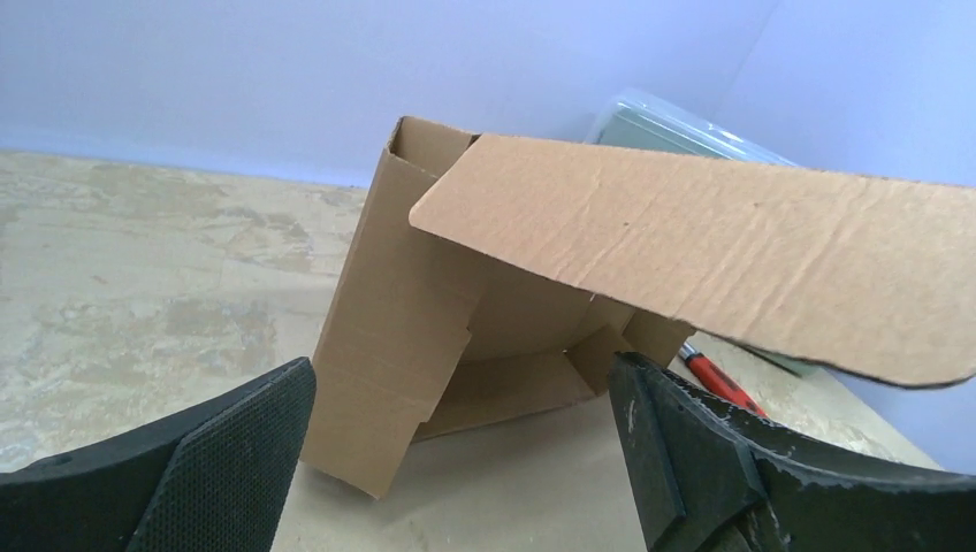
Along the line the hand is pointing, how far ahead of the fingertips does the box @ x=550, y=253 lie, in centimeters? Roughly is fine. approx. 2 centimeters
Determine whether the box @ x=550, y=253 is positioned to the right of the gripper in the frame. yep
